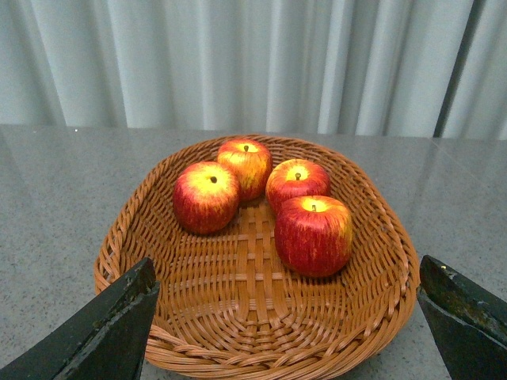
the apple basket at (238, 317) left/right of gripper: left
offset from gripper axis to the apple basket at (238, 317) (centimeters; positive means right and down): (-2.0, 13.8)
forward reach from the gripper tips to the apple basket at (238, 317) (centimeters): 8.9
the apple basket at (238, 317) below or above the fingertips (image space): below
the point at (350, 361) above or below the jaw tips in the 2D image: below
